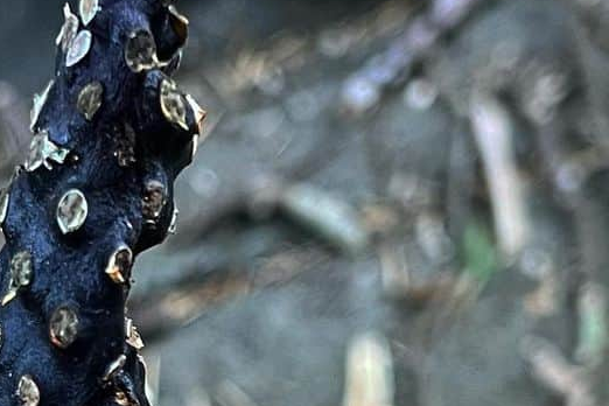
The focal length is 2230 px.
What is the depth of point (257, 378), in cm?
67.7
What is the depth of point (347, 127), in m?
0.720
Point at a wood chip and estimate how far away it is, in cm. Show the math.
Pixel: (499, 174)
Opposite edges: (484, 93), (513, 260)
Span in the image = √((513 - 484)² + (260 - 93)²) = 169 px
Real span ≈ 5.3 cm
Depth = focal length × real span / span in the image = 2230 × 5.3 / 169 = 69.9 cm
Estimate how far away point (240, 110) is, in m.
0.726
